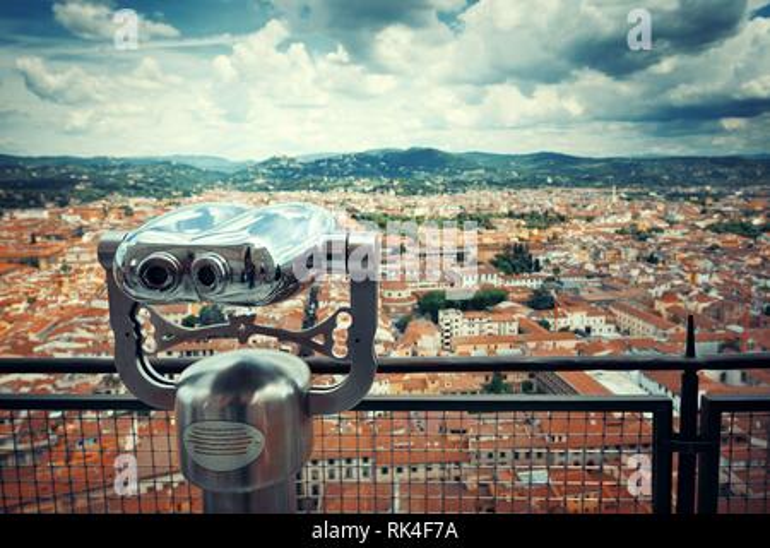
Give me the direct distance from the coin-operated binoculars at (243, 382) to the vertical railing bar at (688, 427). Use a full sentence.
Measured point to point, the coin-operated binoculars at (243, 382) and the vertical railing bar at (688, 427) are 1.21 m apart.

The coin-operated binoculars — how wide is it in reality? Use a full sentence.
Measured across, the coin-operated binoculars comes to 0.54 m.

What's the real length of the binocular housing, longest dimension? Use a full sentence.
Along its longest axis, the binocular housing measures 0.46 m.

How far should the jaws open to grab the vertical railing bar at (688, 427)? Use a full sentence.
A gripper closing on the vertical railing bar at (688, 427) needs an opening of about 0.04 m.

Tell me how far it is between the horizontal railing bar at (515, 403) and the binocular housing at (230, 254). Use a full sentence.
A straight line from the horizontal railing bar at (515, 403) to the binocular housing at (230, 254) would be 0.97 m long.

